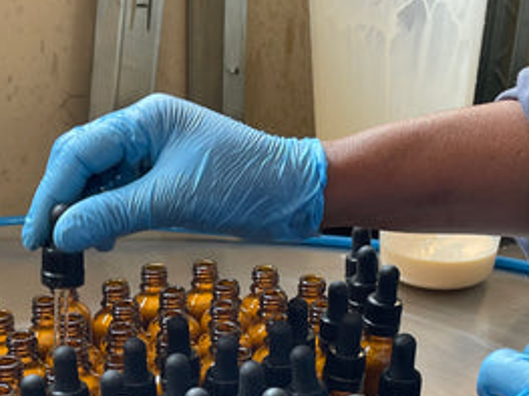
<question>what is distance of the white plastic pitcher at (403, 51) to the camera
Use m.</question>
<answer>1.111 m</answer>
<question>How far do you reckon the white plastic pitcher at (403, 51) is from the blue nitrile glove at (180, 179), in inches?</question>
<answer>17.7 in</answer>
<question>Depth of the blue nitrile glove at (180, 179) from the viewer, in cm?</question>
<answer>71.9 cm</answer>
